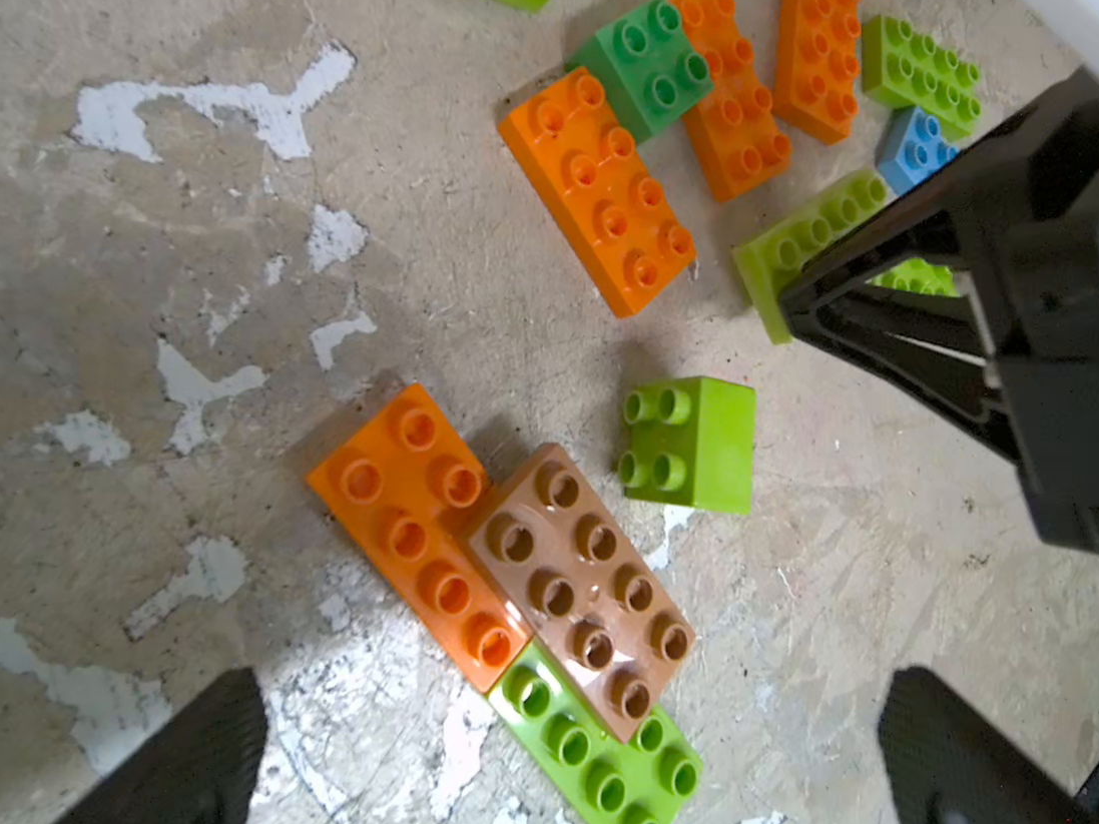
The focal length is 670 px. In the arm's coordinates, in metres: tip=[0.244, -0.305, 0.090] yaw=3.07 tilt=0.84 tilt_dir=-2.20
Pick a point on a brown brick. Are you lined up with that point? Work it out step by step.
Brown brick: at (582, 592)
Going straight down, the gripper lands at: (430, 623)
Error right in the picture ~ 0.034 m
Error up in the picture ~ 0.004 m
Picture right, in the arm's axes = (cos(yaw), sin(yaw)) = (cos(3.07), sin(3.07)) = (-0.997, 0.072)
Picture up, in the arm's axes = (-sin(yaw), cos(yaw)) = (-0.072, -0.997)
Move = error right * picture right + error up * picture up = 0.034 * (-0.997, 0.072) + 0.004 * (-0.072, -0.997) = (-0.034, -0.002) m
New position = tip + move = (0.244, -0.305) + (-0.034, -0.002) = (0.210, -0.307) m
Length of the move = sqrt((-0.034)**2 + (-0.002)**2) = 0.034 m
Lined up (within 0.02 m)? 0.034 >= 0.02, so no
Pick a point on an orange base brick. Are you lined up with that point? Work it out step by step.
Orange base brick: at (404, 512)
Going straight down, the gripper lands at: (430, 623)
Error right in the picture ~ -0.009 m
Error up in the picture ~ 0.023 m
Picture right, in the arm's axes = (cos(yaw), sin(yaw)) = (cos(3.07), sin(3.07)) = (-0.997, 0.072)
Picture up, in the arm's axes = (-sin(yaw), cos(yaw)) = (-0.072, -0.997)
Move = error right * picture right + error up * picture up = -0.009 * (-0.997, 0.072) + 0.023 * (-0.072, -0.997) = (0.007, -0.024) m
New position = tip + move = (0.244, -0.305) + (0.007, -0.024) = (0.251, -0.329) m
Length of the move = sqrt(0.007**2 + (-0.024)**2) = 0.025 m
Lined up (within 0.02 m)? 0.025 >= 0.02, so no
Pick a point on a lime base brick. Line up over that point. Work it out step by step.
Lime base brick: at (612, 778)
Going straight down, the gripper lands at: (430, 623)
Error right in the picture ~ 0.047 m
Error up in the picture ~ -0.038 m
Picture right, in the arm's axes = (cos(yaw), sin(yaw)) = (cos(3.07), sin(3.07)) = (-0.997, 0.072)
Picture up, in the arm's axes = (-sin(yaw), cos(yaw)) = (-0.072, -0.997)
Move = error right * picture right + error up * picture up = 0.047 * (-0.997, 0.072) + (-0.038) * (-0.072, -0.997) = (-0.044, 0.041) m
New position = tip + move = (0.244, -0.305) + (-0.044, 0.041) = (0.200, -0.264) m
Length of the move = sqrt((-0.044)**2 + 0.041**2) = 0.060 m
Lined up to begin with (within 0.02 m)? 0.060 >= 0.02, so no
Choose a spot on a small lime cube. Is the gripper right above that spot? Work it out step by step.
Small lime cube: at (692, 447)
Going straight down, the gripper lands at: (430, 623)
Error right in the picture ~ 0.059 m
Error up in the picture ~ 0.037 m
Picture right, in the arm's axes = (cos(yaw), sin(yaw)) = (cos(3.07), sin(3.07)) = (-0.997, 0.072)
Picture up, in the arm's axes = (-sin(yaw), cos(yaw)) = (-0.072, -0.997)
Move = error right * picture right + error up * picture up = 0.059 * (-0.997, 0.072) + 0.037 * (-0.072, -0.997) = (-0.061, -0.033) m
New position = tip + move = (0.244, -0.305) + (-0.061, -0.033) = (0.183, -0.338) m
Length of the move = sqrt((-0.061)**2 + (-0.033)**2) = 0.069 m
Lined up (within 0.02 m)? 0.069 >= 0.02, so no
